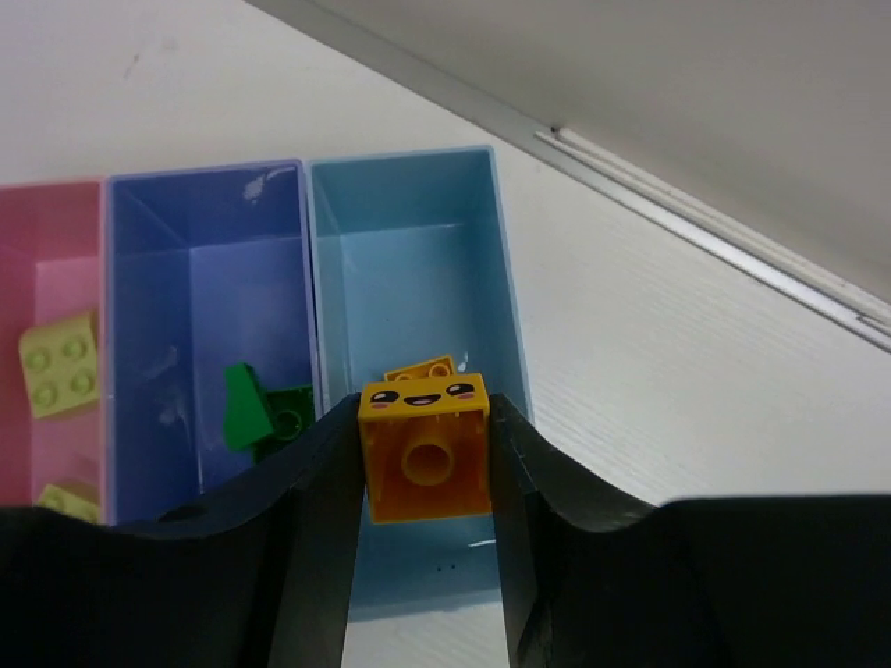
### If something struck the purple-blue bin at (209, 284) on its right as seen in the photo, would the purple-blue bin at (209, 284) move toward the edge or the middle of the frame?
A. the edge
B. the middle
A. the edge

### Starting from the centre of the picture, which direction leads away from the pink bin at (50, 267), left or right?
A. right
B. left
A. right

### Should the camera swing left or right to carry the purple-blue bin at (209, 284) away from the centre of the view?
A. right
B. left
A. right

